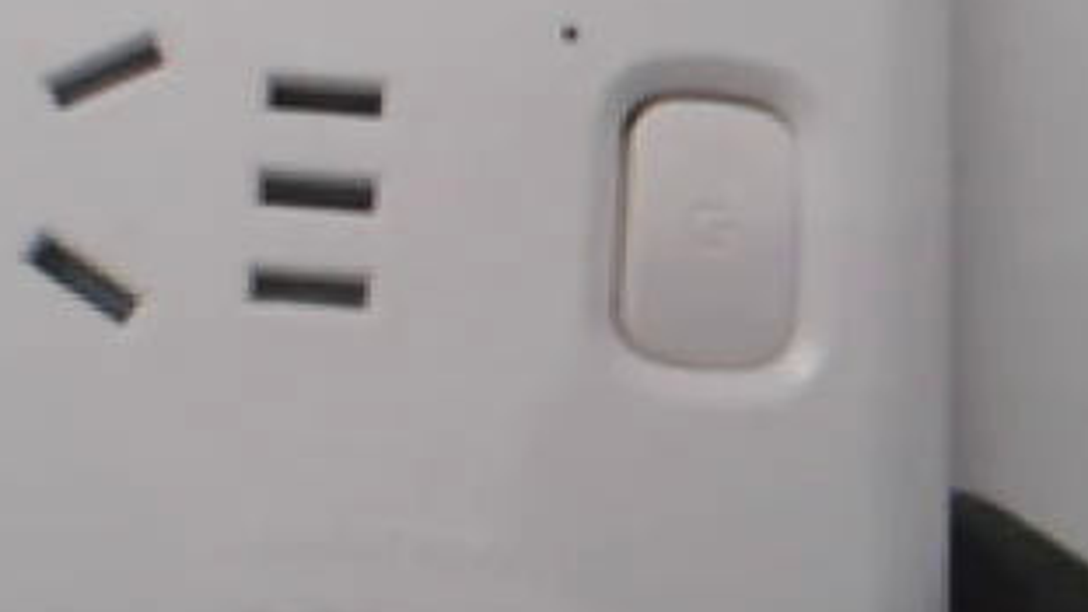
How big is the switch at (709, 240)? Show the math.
Real size ≈ 1.7 cm
Endpoints: (704, 364), (716, 99)
Size in pixels = √((716 − 704)² + (364 − 99)²) = 265 px
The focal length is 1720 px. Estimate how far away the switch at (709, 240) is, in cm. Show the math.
Distance = focal length × real size ÷ size in pixels = 1720 × 1.7 ÷ 265 = 11.0 cm
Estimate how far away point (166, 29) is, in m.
0.111
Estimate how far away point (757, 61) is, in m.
0.112
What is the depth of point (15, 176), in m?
0.108
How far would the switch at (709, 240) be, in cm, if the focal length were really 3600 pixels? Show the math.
Distance = focal length × real size ÷ size in pixels = 3600 × 1.7 ÷ 265 = 23.1 cm
